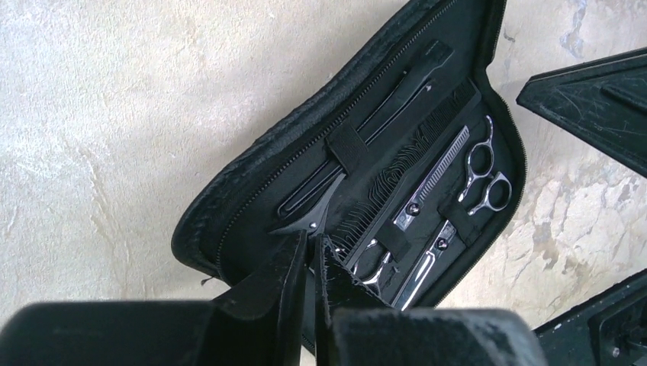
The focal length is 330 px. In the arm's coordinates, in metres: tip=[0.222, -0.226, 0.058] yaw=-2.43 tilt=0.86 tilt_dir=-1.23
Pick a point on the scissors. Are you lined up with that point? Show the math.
Scissors: at (439, 243)
Where the gripper would land, going straight down: (283, 222)
Gap right in the image ≈ 0.109 m
Gap up in the image ≈ -0.020 m
Image right, in the arm's axes = (cos(yaw), sin(yaw)) = (cos(-2.43), sin(-2.43)) = (-0.757, -0.653)
Image up, in the arm's axes = (-sin(yaw), cos(yaw)) = (0.653, -0.757)
Move = gap right · image right + gap up · image up = 0.109 · (-0.757, -0.653) + (-0.020) · (0.653, -0.757) = (-0.096, -0.056) m
Goal = tip + move = (0.222, -0.226) + (-0.096, -0.056) = (0.126, -0.282) m
Length of the move = √((-0.096)² + (-0.056)²) = 0.111 m
Lined up (within 0.02 m)? 0.111 ≥ 0.02, so no
